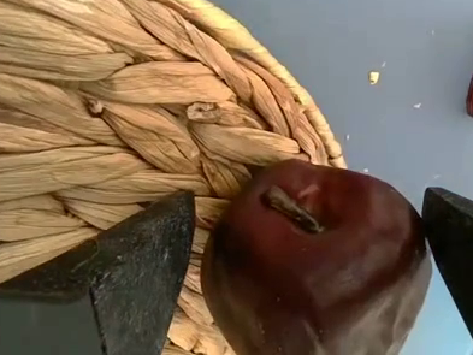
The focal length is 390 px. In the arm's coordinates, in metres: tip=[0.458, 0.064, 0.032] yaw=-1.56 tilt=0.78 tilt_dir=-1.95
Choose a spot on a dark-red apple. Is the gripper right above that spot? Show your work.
Dark-red apple: pixel (314, 259)
Spot straight below the gripper: (309, 210)
Gap right in the image ≈ -0.014 m
Gap up in the image ≈ 0.005 m (measured in the arm's xy plane; from this camera angle, the point appears below the landing spot)
Image right, in the arm's axes = (cos(yaw), sin(yaw)) = (cos(-1.56), sin(-1.56)) = (0.011, -1.000)
Image up, in the arm's axes = (-sin(yaw), cos(yaw)) = (1.000, 0.011)
Move = gap right × image right + gap up × image up = -0.014 × (0.011, -1.000) + 0.005 × (1.000, 0.011) = (0.005, 0.014) m
New position = tip + move = (0.458, 0.064) + (0.005, 0.014) = (0.463, 0.078) m
Distance to move = √(0.005² + 0.014²) = 0.015 m
Lined up (within 0.02 m)? 0.015 < 0.02, so yes
